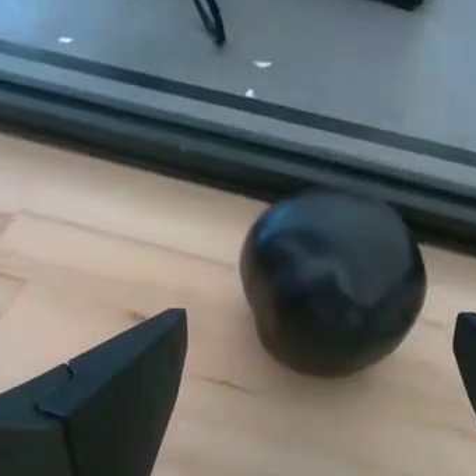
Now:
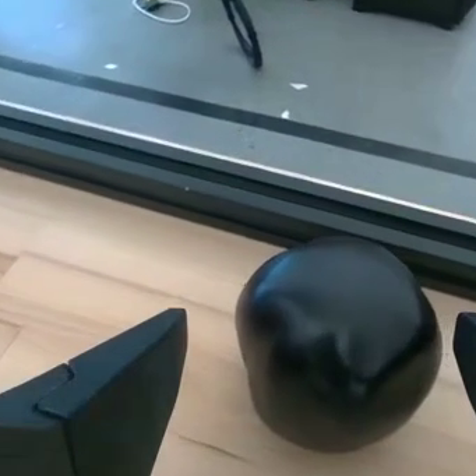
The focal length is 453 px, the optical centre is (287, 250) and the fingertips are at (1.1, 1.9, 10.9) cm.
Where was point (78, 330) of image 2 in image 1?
[82, 282]
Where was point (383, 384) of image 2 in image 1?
[379, 313]
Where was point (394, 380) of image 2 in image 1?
[388, 310]
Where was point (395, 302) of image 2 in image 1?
[388, 242]
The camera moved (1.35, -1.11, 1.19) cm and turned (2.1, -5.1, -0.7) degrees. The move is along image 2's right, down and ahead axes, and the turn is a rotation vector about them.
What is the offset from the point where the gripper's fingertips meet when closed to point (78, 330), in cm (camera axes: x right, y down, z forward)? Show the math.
In image 1: (82, 282)
Lens distortion: small
With the camera's turn undone = (82, 282) rotated by (-2.1, 5.1, 0.7) degrees = (128, 295)
Disparity in x = 128 - 78 = 50 px
Pixels from centre = 128 - 287 = -159 px
Depth = (focal length · move right - pixels from centre · move ahead) / disparity = (453 · 1.35 - (-159) · 1.19) / 50 = (611.55 - (-189.21)) / 50 = 800.76 / 50 = 16.0 cm
Right of the camera = (x - centre x) · depth / focal length = (78 - 287) · 16.0 / 453 = -7.4 cm
Down from the camera = (y - centre y) · depth / focal length = (330 - 250) · 16.0 / 453 = 2.8 cm
From the fingertips = (right, down, depth) - fingertips = (-7.4, 2.8, 16.0) - (1.1, 1.9, 10.9) = (-8.5, 0.9, 5.1) cm
If I closed now, would that point be between the fingertips? no
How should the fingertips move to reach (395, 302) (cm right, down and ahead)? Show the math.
In image 1: (388, 242)
Lens distortion: small
With the camera's turn undone = (388, 242) rotated by (-2.1, 5.1, 0.7) degrees = (431, 260)
Disparity in y = 260 - 302 = -42 px
Pixels from centre = 260 - 250 = 10 px
Depth = (focal length · move down - pixels from centre · move ahead) / disparity = (453 · (-1.11) - 10 · 1.19) / (-42) = (-502.83 - 11.9) / (-42) = -514.73 / (-42) = 12.3 cm
Right of the camera = (x - centre x) · depth / focal length = (395 - 287) · 12.3 / 453 = 2.9 cm
Down from the camera = (y - centre y) · depth / focal length = (302 - 250) · 12.3 / 453 = 1.4 cm
From the fingertips = (right, down, depth) - fingertips = (2.9, 1.4, 12.3) - (1.1, 1.9, 10.9) = (1.8, -0.5, 1.4) cm
If I closed now, would that point be between the fingertips? maybe
